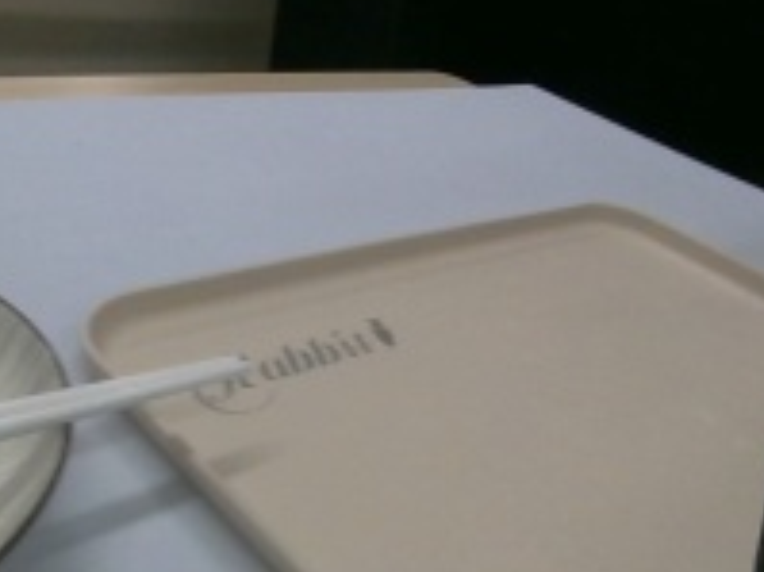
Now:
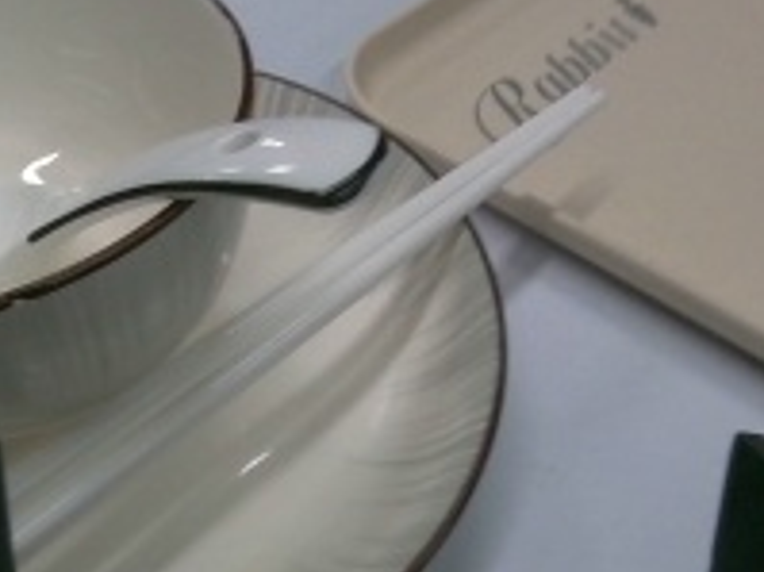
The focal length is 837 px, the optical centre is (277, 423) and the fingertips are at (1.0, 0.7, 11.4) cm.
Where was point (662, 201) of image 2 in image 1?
[316, 477]
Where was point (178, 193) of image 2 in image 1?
out of view
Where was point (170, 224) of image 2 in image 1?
out of view
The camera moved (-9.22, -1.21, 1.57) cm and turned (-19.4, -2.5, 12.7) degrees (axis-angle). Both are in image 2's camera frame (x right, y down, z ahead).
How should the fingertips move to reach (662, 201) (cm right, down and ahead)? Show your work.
Match in image 1: (316, 477)
Lens distortion: small
Corrected for the turn = (316, 477) rotated by (19.4, 2.5, -12.7) degrees = (334, 175)
Parallax in x = 334 - 662 = -328 px
Pixels from centre = 334 - 277 = 57 px
Depth = (focal length · move right - pixels from centre · move ahead) / parallax = (837 · (-9.22) - 57 · 1.57) / (-328) = (-7717.14 - 89.49) / (-328) = -7806.63 / (-328) = 23.8 cm
Right of the camera = (x - centre x) · depth / focal length = (662 - 277) · 23.8 / 837 = 10.9 cm
Down from the camera = (y - centre y) · depth / focal length = (201 - 423) · 23.8 / 837 = -6.3 cm
From the fingertips = (right, down, depth) - fingertips = (10.9, -6.3, 23.8) - (1.0, 0.7, 11.4) = (9.9, -7.0, 12.4) cm
Between the fingers? no
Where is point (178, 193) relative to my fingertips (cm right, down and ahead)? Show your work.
Match in image 1: out of view, so can't triangulate
Depth ≈ 12.2 cm
Right of the camera = (x - centre x) · depth / focal length = (178 - 277) · 12.2 / 837 = -1.4 cm
Down from the camera = (y - centre y) · depth / focal length = (193 - 423) · 12.2 / 837 = -3.4 cm
From the fingertips = (right, down, depth) - fingertips = (-1.4, -3.4, 12.2) - (1.0, 0.7, 11.4) = (-2.4, -4.1, 0.8) cm
Between the fingers? no
